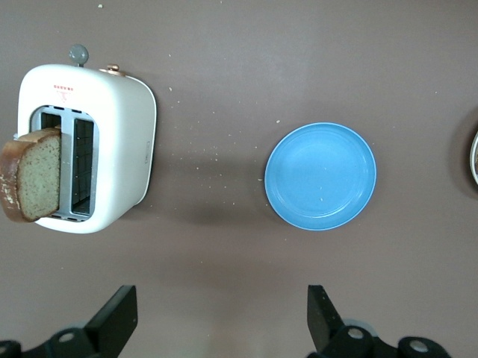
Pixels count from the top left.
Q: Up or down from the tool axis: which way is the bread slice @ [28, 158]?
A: up
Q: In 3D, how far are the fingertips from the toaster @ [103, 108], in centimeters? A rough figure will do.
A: 29cm
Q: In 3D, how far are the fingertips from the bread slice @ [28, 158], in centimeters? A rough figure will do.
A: 29cm
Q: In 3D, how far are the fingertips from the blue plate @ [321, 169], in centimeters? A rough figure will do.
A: 41cm
